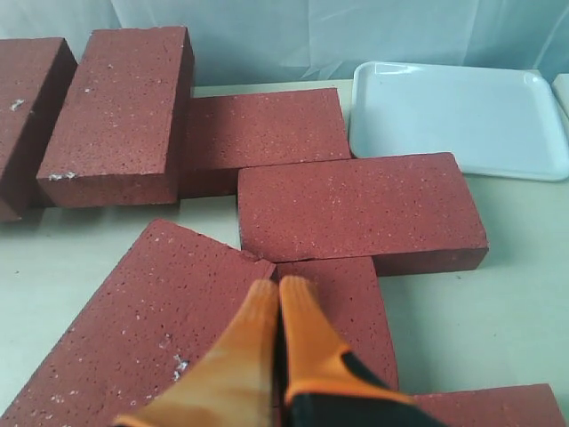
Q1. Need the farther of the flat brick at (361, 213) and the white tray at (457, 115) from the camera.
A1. white tray

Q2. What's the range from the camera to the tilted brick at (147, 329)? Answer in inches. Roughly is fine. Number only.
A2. 13

